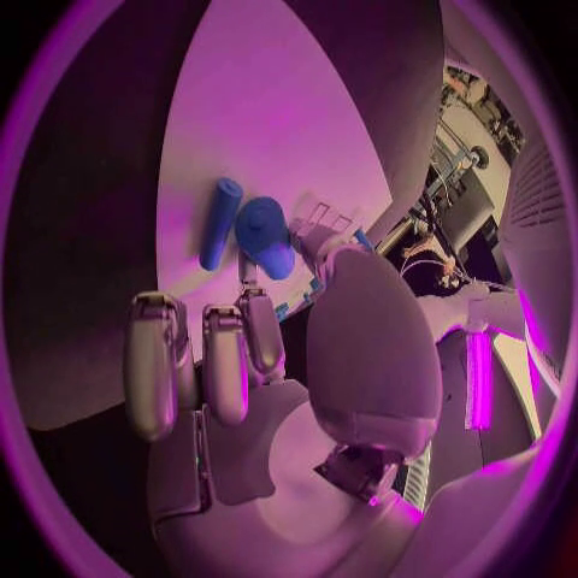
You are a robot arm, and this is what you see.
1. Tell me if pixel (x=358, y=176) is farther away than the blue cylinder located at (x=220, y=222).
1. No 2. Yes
2
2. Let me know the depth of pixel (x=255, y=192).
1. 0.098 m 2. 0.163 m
1
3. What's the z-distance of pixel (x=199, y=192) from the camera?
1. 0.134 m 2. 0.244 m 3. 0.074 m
3
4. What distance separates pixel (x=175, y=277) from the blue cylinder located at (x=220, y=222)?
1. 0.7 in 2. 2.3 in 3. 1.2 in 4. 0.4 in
2
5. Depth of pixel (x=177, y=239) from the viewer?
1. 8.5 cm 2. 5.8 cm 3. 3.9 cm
1
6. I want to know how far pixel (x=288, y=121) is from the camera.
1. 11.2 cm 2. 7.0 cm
2
